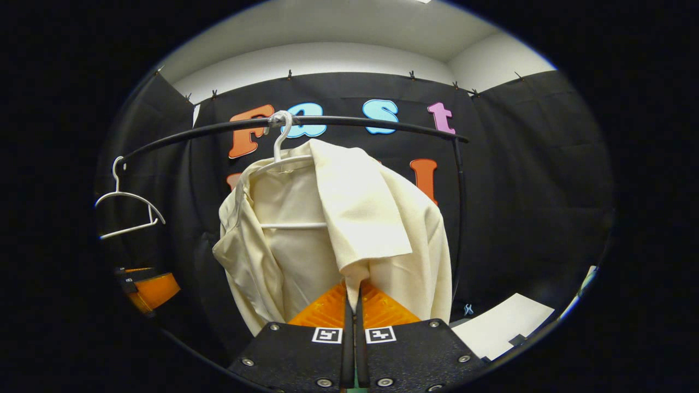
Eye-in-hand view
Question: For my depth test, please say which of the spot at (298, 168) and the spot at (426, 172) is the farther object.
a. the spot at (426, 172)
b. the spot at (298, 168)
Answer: a

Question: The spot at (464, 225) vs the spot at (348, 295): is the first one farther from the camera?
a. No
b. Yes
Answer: b

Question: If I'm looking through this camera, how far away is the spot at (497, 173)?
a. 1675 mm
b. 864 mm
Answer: b

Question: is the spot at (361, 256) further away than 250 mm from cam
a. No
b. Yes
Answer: a

